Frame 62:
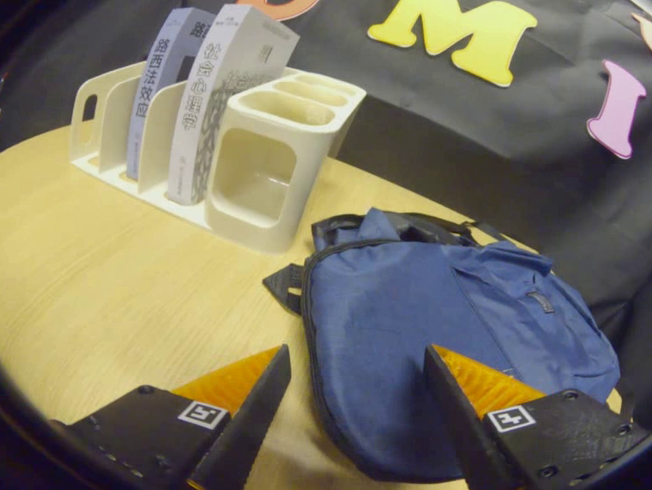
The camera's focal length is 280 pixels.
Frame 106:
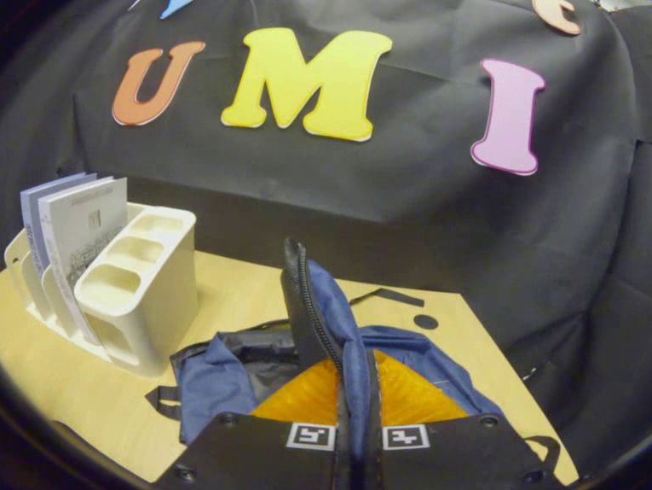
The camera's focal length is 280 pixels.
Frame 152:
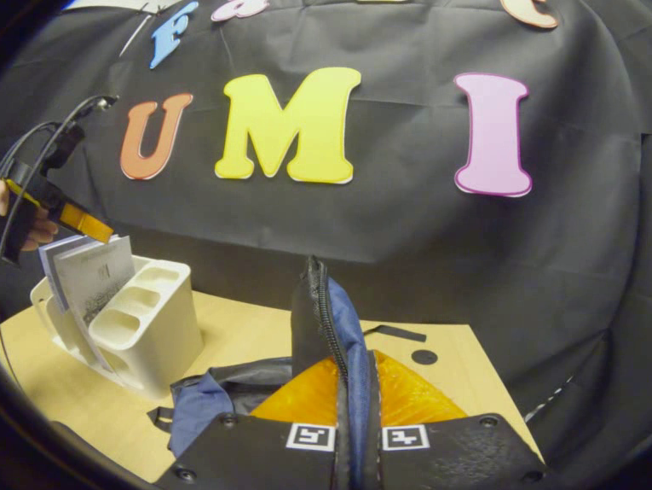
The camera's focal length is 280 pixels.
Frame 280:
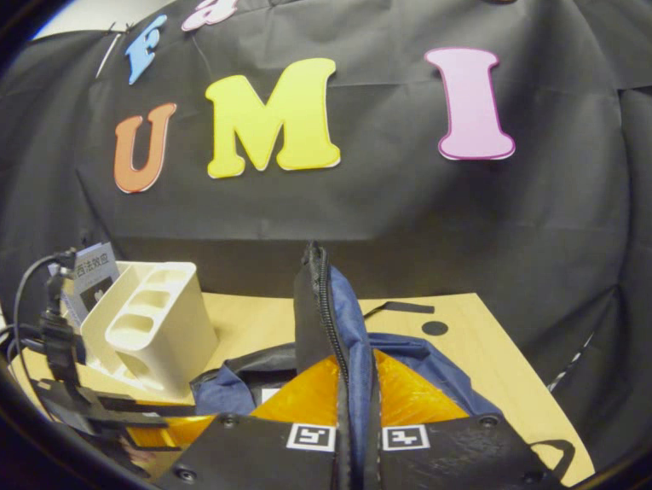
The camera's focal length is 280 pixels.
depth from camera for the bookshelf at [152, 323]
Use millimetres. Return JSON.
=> {"value_mm": 349}
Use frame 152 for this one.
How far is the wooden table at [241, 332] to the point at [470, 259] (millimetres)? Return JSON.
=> {"value_mm": 547}
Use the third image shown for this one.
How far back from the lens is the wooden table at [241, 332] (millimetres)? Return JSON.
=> {"value_mm": 569}
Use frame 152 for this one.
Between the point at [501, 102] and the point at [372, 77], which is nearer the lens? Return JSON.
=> {"value": "point at [501, 102]"}
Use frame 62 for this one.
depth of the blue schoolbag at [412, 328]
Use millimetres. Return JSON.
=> {"value_mm": 190}
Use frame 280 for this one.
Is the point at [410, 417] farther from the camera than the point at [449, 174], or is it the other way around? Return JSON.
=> {"value": "point at [449, 174]"}
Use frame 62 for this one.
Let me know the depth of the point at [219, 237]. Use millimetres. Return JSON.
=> {"value_mm": 254}
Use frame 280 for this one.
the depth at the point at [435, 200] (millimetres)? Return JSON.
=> {"value_mm": 538}
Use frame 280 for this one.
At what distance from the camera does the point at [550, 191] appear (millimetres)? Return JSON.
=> {"value_mm": 444}
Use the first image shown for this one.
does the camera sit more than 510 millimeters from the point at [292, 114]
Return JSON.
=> {"value": false}
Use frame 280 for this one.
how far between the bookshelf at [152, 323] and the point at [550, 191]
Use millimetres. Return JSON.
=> {"value_mm": 834}
